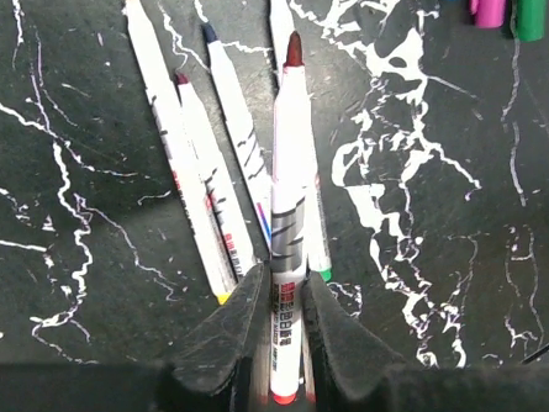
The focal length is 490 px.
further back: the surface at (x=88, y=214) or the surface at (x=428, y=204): the surface at (x=428, y=204)
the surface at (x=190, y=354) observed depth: 8.2 centimeters
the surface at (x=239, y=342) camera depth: 8.9 centimeters
